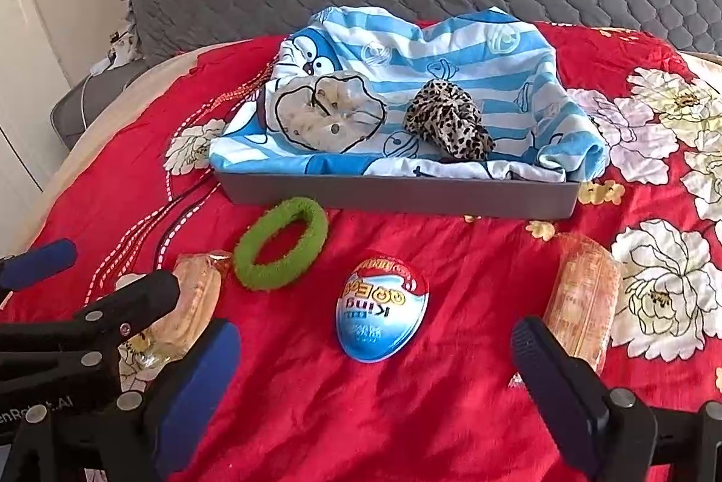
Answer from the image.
Direction in the image for moving the leopard scrunchie at (445, 121) to the blue-and-white cartoon cloth at (442, 48)? Choose up or down.
[a] up
[b] down
Answer: [a] up
To be placed on the grey tray at (400, 198), does the white scrunchie at (330, 110) have to go down or up in the frame?
[a] down
[b] up
Answer: [a] down
In this image, would the white scrunchie at (330, 110) be right or left of the blue-and-white cartoon cloth at (442, 48)?
[a] left
[b] right
Answer: [a] left
Direction in the image for moving the egg-shaped toy pack to the white scrunchie at (330, 110)? Choose up or down.
[a] up
[b] down
Answer: [a] up
i need to know: does the egg-shaped toy pack go farther from the camera or closer to the camera when it's moved to the white scrunchie at (330, 110)?
[a] closer
[b] farther
Answer: [b] farther
